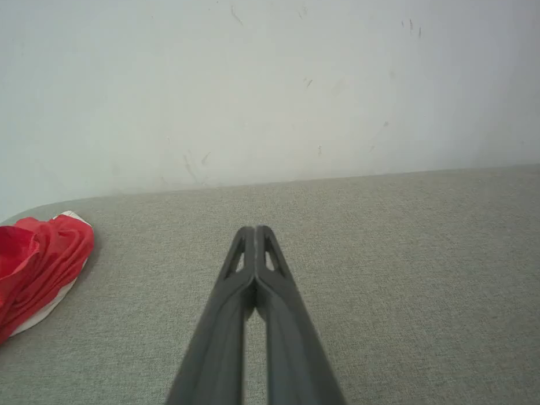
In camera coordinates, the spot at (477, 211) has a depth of 13.6 in.
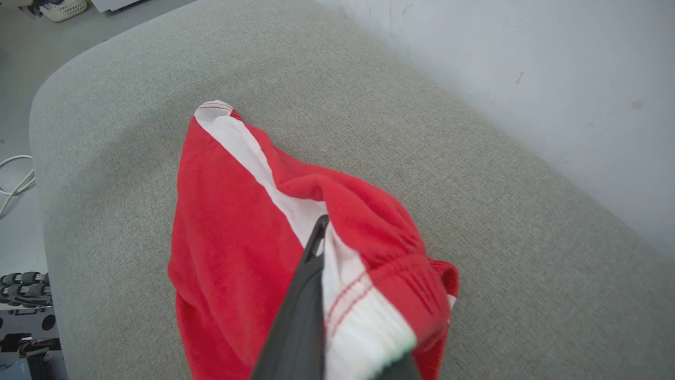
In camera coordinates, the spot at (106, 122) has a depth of 12.1 in.
